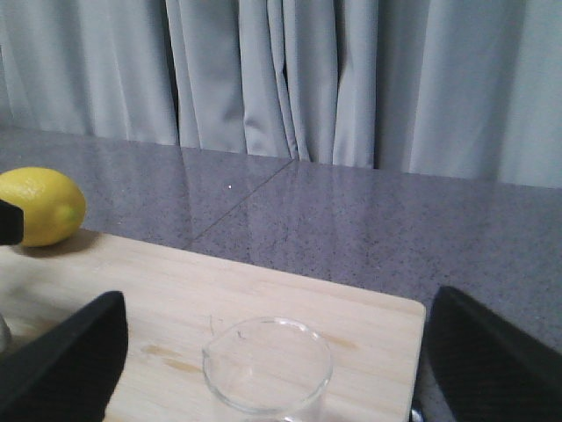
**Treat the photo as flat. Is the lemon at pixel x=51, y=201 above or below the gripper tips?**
Above

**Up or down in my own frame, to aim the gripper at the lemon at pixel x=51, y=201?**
down

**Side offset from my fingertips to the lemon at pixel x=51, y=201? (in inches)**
left: 7.0

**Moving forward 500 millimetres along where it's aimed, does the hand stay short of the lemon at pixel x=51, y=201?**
No

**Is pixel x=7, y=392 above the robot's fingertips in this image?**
No

